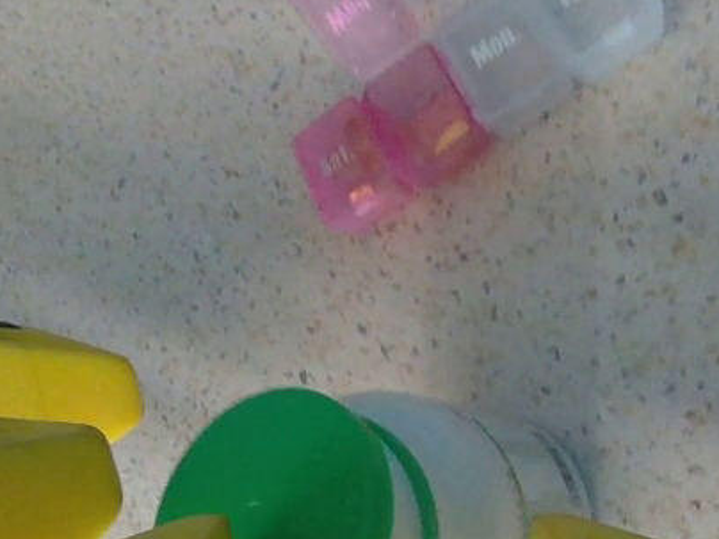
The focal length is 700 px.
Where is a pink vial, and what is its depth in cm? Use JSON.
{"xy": [356, 194], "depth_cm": 21.5}
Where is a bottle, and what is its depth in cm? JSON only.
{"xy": [379, 507], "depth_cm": 9.2}
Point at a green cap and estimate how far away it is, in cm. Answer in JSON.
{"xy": [289, 463], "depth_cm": 10.0}
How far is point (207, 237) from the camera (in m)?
0.273
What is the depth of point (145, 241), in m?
0.290
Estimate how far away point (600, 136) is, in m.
0.205
